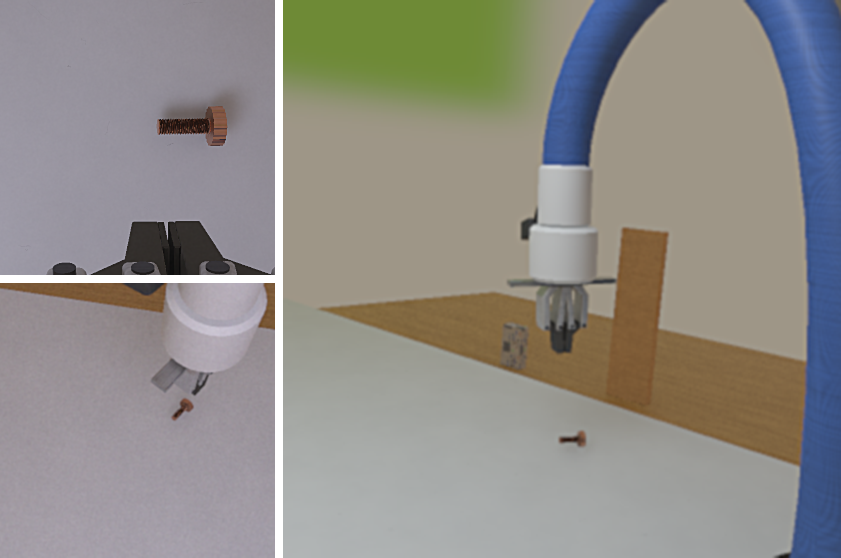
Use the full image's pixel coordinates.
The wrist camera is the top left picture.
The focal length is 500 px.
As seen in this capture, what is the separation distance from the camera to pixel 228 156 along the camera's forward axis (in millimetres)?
257

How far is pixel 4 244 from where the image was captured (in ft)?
0.835

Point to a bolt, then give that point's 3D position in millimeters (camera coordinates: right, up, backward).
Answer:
(205, 125), at (32, 6, -239)

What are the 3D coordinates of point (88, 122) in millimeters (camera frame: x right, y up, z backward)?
(-24, 7, -246)

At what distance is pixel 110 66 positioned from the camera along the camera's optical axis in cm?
24.2

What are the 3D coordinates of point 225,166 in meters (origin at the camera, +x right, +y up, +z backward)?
(0.045, -0.015, -0.258)

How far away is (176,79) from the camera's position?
0.246 m

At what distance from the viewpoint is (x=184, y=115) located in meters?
0.250

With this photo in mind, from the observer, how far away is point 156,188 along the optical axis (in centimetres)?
25.6

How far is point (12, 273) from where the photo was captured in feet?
0.847

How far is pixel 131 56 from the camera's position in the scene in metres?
0.242
